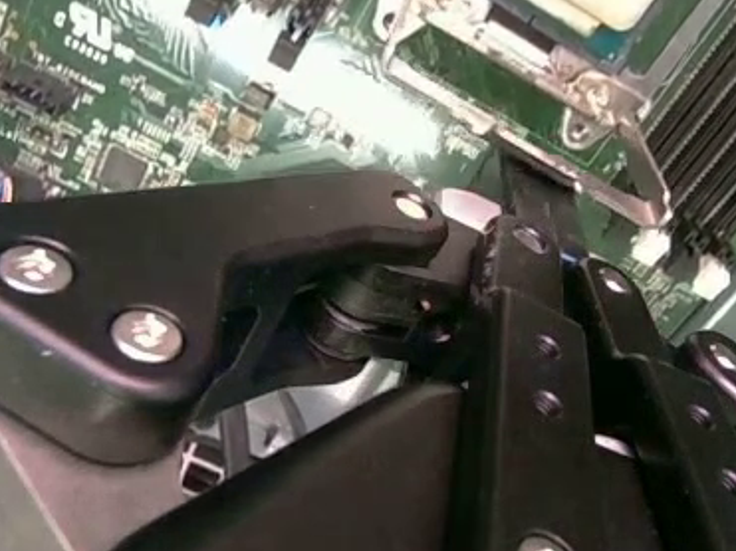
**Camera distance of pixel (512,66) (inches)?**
7.6 in

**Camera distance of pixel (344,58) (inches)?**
8.0 in

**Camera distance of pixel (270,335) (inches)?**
4.3 in

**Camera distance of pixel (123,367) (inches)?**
2.7 in

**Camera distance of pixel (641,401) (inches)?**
3.8 in

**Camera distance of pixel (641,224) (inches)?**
7.9 in

